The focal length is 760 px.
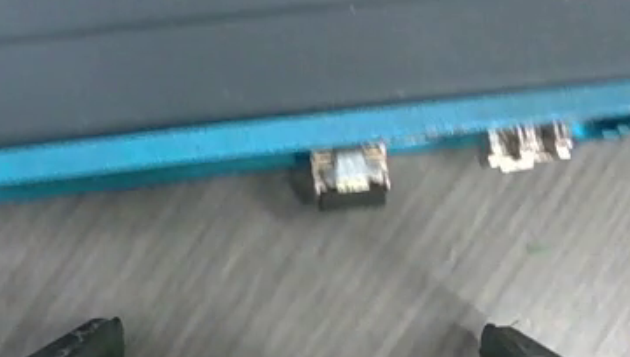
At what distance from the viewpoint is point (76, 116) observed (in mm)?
112

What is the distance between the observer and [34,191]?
0.150 meters

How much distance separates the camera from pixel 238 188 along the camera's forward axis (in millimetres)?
155

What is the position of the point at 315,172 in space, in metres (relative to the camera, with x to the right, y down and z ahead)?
(0.000, -0.001, 0.133)

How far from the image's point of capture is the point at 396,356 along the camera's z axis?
152 millimetres

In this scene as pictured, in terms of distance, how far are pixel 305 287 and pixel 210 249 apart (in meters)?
0.021

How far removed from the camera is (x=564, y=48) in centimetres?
11.8

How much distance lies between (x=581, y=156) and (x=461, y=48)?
0.186 feet

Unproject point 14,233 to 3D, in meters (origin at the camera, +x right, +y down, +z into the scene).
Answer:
(-0.060, 0.011, 0.151)

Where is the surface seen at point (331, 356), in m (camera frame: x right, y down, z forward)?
(0.003, 0.036, 0.151)

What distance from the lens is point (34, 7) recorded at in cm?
11.4

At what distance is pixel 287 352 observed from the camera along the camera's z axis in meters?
0.151

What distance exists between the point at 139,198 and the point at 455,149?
0.066 meters

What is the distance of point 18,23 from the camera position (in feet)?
0.372

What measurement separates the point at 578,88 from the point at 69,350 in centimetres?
9.2

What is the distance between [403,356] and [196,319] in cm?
4.3

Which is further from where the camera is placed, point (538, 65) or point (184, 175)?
point (184, 175)

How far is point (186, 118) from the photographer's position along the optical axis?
113 millimetres

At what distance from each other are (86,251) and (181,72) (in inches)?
2.15

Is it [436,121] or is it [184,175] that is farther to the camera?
[184,175]
